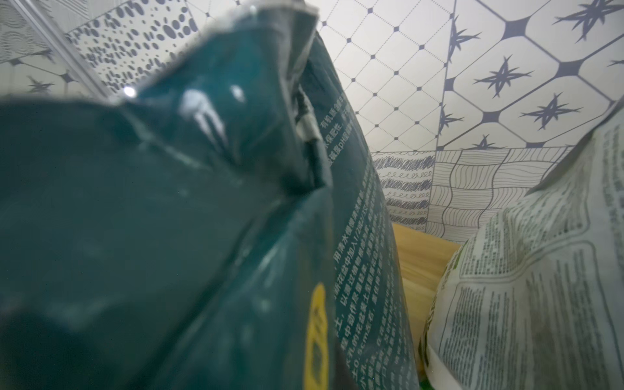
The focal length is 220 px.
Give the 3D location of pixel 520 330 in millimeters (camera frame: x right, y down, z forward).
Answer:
(134, 82, 138)

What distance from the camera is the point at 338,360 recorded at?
0.210 feet

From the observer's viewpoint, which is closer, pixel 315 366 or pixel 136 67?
pixel 315 366

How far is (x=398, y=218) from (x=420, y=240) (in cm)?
21.1

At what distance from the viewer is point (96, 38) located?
488 mm

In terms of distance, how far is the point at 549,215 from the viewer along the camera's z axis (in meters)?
0.146

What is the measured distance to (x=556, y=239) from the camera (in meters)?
0.129

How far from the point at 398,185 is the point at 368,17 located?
0.997 ft

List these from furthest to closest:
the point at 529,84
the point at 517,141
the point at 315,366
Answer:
the point at 517,141
the point at 529,84
the point at 315,366

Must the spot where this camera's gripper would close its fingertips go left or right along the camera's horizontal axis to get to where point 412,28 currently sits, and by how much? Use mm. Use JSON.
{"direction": "right", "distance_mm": 144}

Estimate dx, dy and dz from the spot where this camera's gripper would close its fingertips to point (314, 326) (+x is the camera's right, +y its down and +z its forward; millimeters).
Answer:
(1, -11, -27)

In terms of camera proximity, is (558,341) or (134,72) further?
(134,72)

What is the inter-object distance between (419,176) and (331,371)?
461 millimetres

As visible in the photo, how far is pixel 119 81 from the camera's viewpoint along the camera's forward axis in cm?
55.5

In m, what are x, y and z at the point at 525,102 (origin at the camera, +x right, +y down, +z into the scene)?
(0.318, -0.120, 0.320)

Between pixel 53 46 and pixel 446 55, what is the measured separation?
826 millimetres

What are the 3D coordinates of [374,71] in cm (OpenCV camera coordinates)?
(10.7, -18.2, 35.6)

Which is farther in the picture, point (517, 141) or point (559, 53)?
point (517, 141)

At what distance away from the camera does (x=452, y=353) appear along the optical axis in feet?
0.576

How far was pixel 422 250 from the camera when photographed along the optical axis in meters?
0.339

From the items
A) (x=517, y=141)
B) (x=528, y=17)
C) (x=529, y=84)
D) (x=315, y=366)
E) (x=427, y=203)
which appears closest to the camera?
(x=315, y=366)

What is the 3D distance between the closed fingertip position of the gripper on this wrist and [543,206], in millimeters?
186

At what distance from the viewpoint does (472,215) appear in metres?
0.476

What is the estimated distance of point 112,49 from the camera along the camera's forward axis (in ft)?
1.624

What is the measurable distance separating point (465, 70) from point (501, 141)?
0.134 m

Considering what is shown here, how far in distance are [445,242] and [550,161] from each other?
0.732ft

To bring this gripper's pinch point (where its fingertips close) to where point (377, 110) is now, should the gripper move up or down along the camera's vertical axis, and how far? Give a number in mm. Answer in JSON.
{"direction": "up", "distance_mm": 186}
